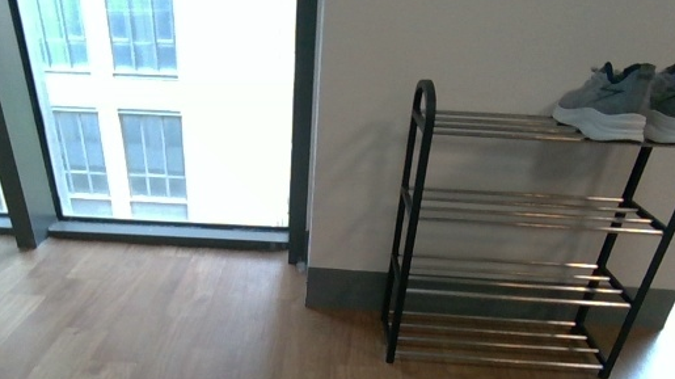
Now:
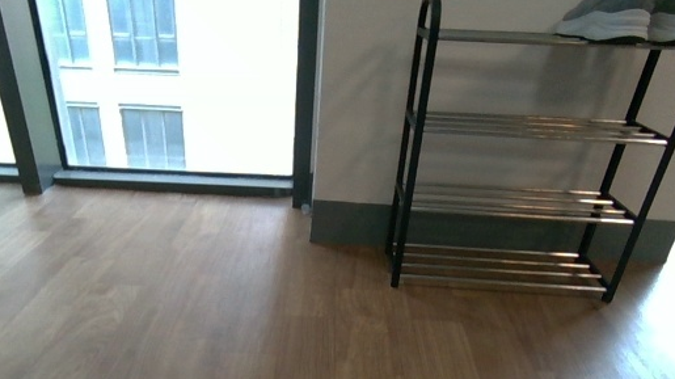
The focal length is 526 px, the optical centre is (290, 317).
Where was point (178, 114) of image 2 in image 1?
[178, 119]
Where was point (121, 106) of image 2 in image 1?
[120, 111]
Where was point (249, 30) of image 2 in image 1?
[249, 31]
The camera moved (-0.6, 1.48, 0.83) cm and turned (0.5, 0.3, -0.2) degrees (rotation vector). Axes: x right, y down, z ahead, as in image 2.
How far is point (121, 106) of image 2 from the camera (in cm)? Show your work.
Match in image 1: (120, 111)
Lens distortion: small
Without the rotation = (120, 111) rotated by (-0.5, -0.3, 0.2) degrees = (118, 115)
Parallax in y = 115 − 106 = 9 px, too small to triangulate
Estimated depth ≈ 164.2 cm
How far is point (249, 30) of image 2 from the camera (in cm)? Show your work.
Match in image 1: (249, 31)
Lens distortion: small
Without the rotation = (249, 31) rotated by (-0.5, -0.3, 0.2) degrees = (247, 37)
Parallax in y = 37 − 30 = 7 px, too small to triangulate
Estimated depth ≈ 148.5 cm
